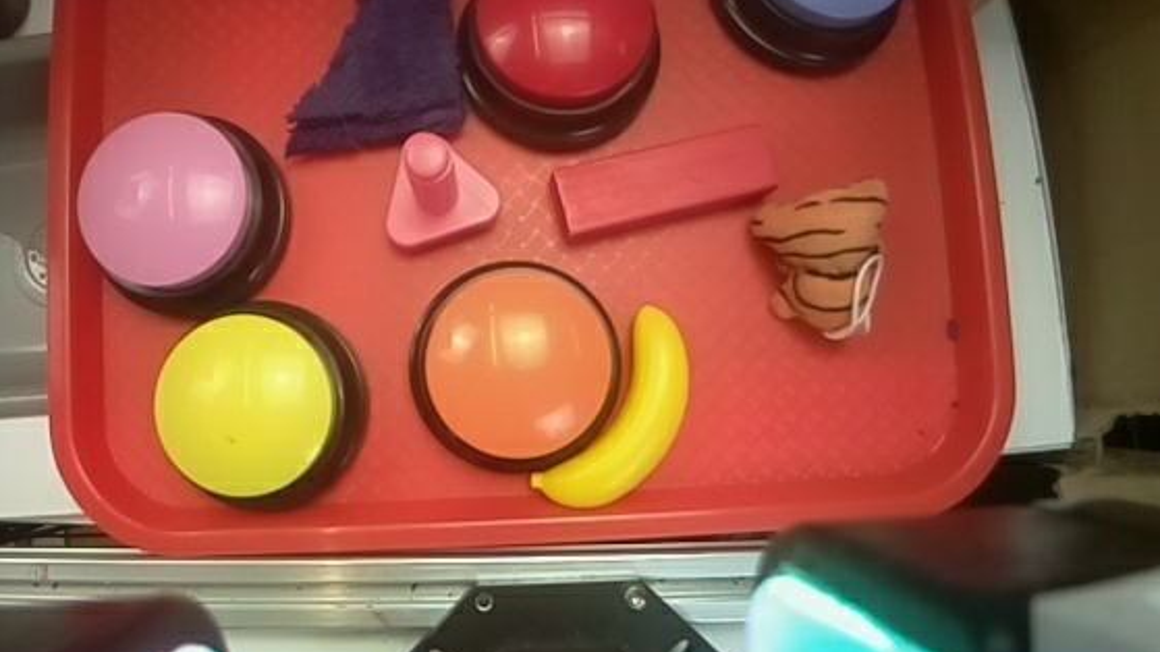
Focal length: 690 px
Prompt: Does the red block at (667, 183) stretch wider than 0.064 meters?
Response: No.

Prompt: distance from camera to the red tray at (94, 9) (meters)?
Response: ~0.297 meters.

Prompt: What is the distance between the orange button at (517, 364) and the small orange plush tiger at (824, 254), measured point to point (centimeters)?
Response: ~12.8 centimeters.

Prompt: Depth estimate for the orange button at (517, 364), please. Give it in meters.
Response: ~0.261 meters.

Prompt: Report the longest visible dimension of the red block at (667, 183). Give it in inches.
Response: ~3.7 inches.

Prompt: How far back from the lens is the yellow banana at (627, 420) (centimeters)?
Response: ~27.4 centimeters.

